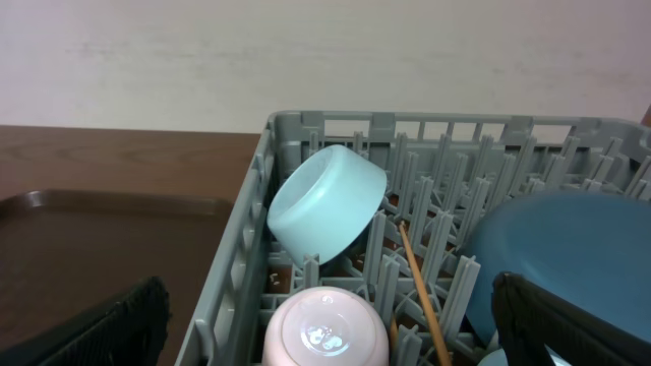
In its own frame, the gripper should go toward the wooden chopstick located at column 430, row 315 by 0.084 m to the right and 0.132 m down.
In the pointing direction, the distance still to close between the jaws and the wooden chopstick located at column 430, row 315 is 0.120 m.
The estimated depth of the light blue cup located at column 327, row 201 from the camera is 0.250 m.
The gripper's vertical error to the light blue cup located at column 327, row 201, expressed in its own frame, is 0.047 m down.
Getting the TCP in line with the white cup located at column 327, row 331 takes 0.002 m to the right and 0.054 m down.
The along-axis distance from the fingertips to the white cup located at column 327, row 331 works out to 0.036 m.
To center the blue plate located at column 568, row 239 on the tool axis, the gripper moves 0.169 m to the right and 0.059 m down.
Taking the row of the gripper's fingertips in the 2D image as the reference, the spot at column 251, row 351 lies below it.
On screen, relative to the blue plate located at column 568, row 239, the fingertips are lower.
